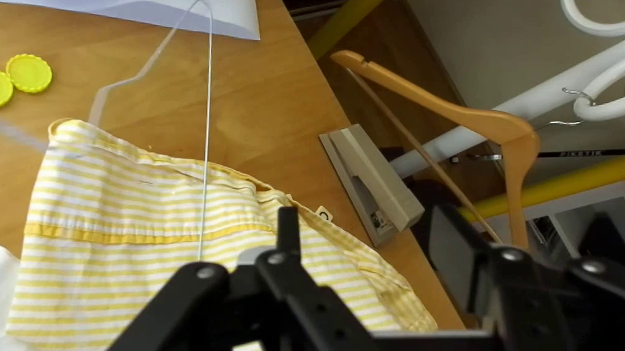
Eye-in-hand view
Input: The point at column 236, row 120 to the point at column 221, row 105, how far? I need it in centimeters. Leave out the unit.
Output: 2.2
Input: Find which of the point at column 221, row 105 and the point at column 114, row 203 lies farther from the camera.
Output: point at column 221, row 105
Input: Could you tell me how far apart the point at column 140, row 172 and the point at column 140, row 135 really are? I need it in centimeters. Leave out the unit.
Output: 4.7
Input: In this picture, how far from the camera is the point at column 105, row 163? I need it in centimeters. Leave out the unit.
Output: 34.4
Input: The point at column 236, row 120 vs the point at column 140, row 135, which is nearer the lens?
Output: point at column 140, row 135
